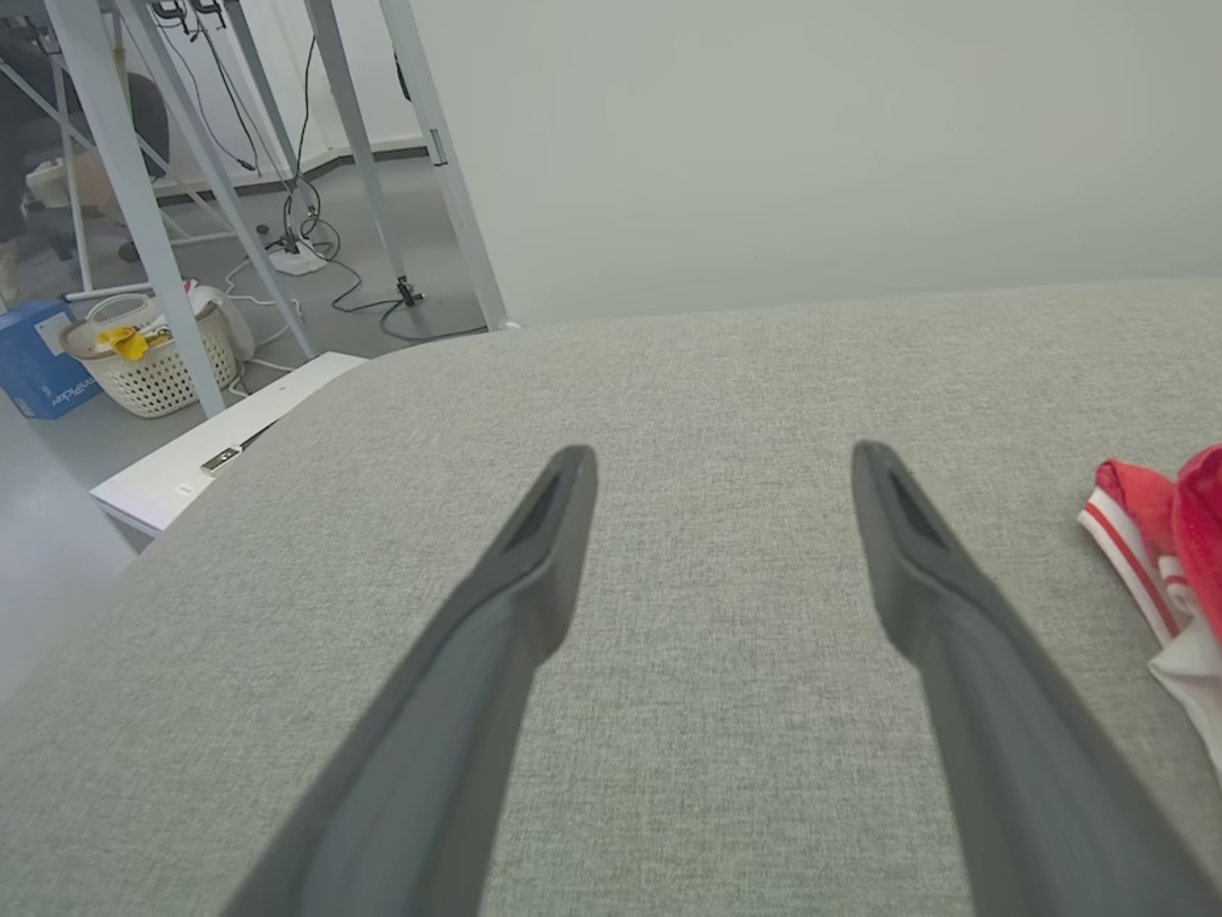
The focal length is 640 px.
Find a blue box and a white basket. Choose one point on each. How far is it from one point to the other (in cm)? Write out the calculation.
Blue box: pixel (46, 381), depth ≈ 119.2 cm
White basket: pixel (146, 385), depth ≈ 109.2 cm
Difference in the image plane ≈ 30.1 cm
Depth difference = 119.2 − 109.2 = 10.0 cm
Straight-line distance = √(difference in the image plane² + depth difference²) = √(30.1² + 10.0²) = 31.7 cm
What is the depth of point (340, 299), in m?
1.502
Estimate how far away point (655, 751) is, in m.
0.182
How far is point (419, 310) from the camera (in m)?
1.389
